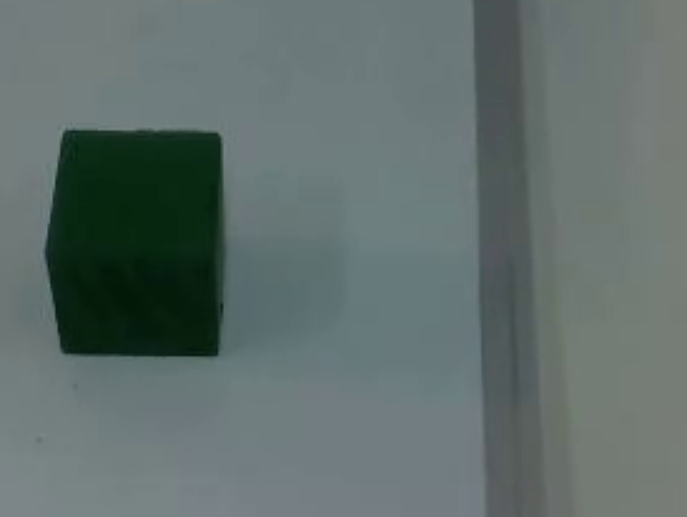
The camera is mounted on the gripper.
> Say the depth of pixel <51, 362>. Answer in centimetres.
It's about 46.8cm away.
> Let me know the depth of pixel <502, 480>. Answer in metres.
I'd estimate 0.443m.
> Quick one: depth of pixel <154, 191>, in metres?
Approximately 0.445m.
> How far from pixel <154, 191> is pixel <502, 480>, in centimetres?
My estimate is 13.1cm.
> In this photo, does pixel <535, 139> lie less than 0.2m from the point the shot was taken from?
no
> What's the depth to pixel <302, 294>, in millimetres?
It's roughly 487mm from the lens.
